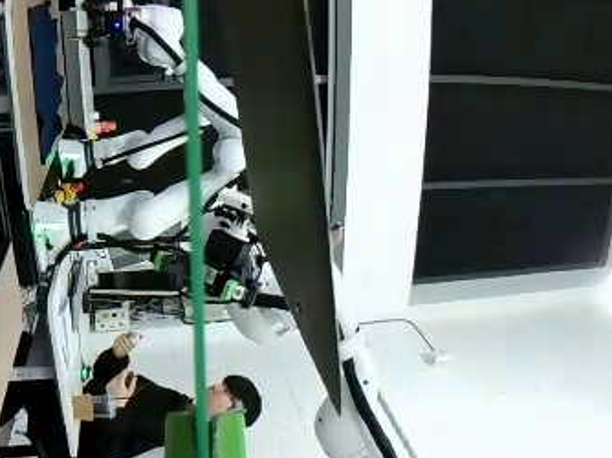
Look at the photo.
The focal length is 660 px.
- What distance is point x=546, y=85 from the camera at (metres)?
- 5.36 m
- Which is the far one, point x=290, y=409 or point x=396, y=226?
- point x=396, y=226
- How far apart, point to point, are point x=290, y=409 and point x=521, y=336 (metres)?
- 2.06 m
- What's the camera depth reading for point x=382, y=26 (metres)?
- 4.66 m
